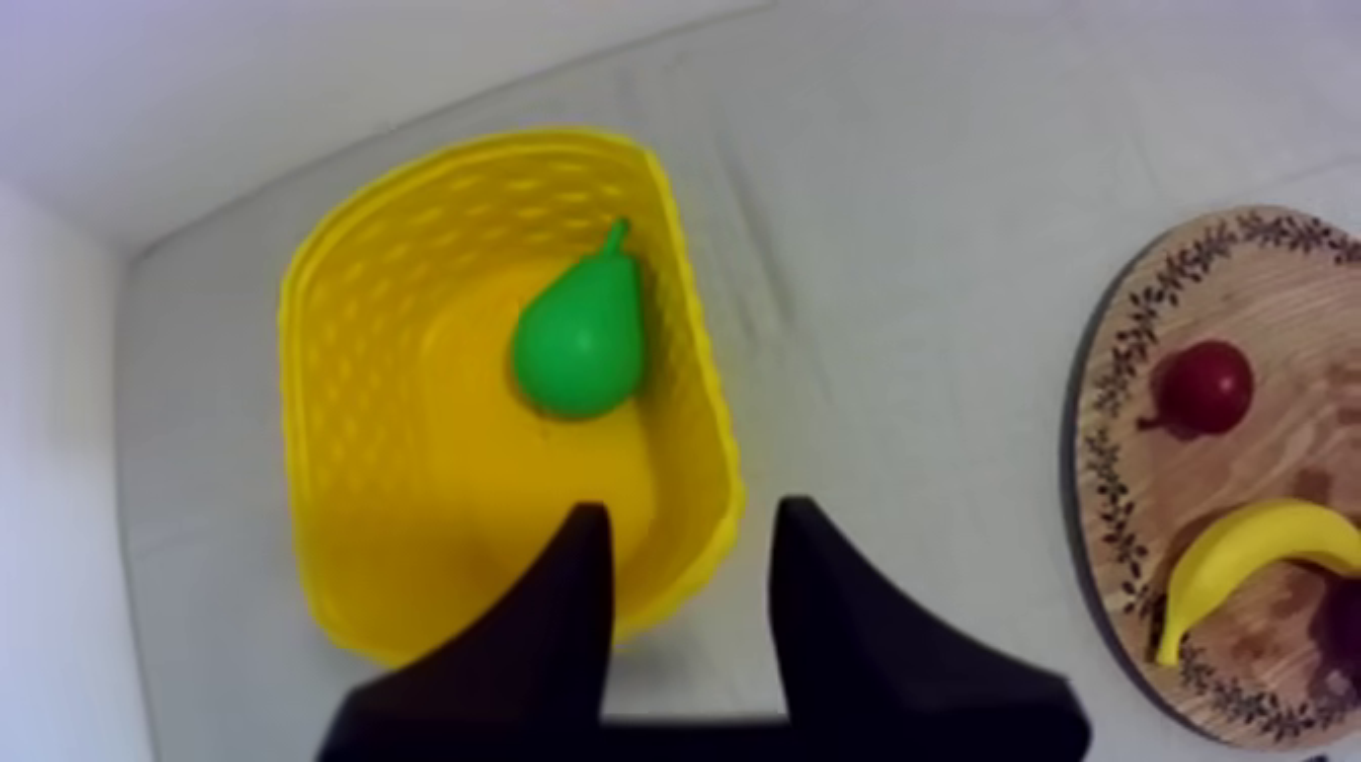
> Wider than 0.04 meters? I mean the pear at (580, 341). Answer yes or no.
yes
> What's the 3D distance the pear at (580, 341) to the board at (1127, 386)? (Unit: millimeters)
That's roughly 282 millimeters.
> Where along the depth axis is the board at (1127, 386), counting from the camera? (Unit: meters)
0.365 meters.
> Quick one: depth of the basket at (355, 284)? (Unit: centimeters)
Approximately 36.1 centimeters.
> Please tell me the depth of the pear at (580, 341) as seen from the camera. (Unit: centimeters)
The camera is 35.4 centimeters from the pear at (580, 341).
